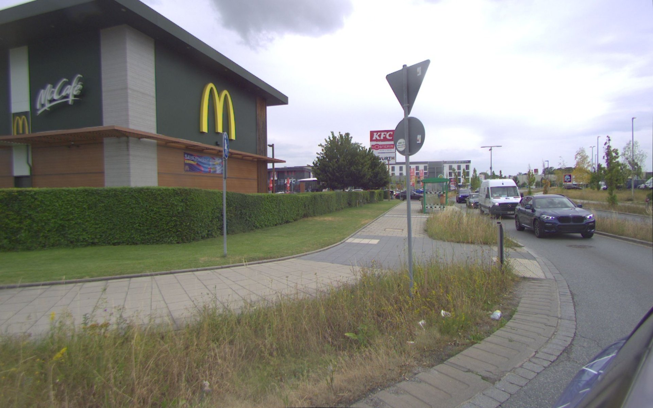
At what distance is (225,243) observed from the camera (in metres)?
10.5

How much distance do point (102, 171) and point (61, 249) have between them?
24.6 feet

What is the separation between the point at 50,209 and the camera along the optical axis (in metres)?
9.20

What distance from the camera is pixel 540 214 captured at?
44.2 ft

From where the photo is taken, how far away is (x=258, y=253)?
28.0 ft

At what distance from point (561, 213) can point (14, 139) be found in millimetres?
23983

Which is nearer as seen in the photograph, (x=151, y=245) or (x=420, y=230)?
(x=151, y=245)

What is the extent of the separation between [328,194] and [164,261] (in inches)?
618

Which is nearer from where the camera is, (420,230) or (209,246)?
(209,246)

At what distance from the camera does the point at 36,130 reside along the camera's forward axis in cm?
1683

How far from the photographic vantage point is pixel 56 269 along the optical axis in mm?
6666

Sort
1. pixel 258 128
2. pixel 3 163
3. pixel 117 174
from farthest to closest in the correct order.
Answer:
pixel 258 128 > pixel 3 163 > pixel 117 174

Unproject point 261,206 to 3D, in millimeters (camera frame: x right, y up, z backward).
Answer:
(-2585, -255, -14315)

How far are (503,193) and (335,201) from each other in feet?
37.3

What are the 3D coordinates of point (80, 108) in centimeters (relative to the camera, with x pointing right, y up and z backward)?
(-1138, 415, -1590)

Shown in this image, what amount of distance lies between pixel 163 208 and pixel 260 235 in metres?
3.36

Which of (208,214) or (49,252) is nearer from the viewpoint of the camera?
(49,252)

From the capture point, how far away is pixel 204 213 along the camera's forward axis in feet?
37.0

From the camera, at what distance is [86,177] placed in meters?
15.9

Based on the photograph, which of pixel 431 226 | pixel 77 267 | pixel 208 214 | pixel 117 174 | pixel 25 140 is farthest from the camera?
pixel 25 140

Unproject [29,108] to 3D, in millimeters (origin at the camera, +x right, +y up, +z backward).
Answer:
(-14781, 4433, -17034)

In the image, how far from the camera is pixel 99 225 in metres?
9.65

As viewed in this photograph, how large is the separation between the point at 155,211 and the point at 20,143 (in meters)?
12.8
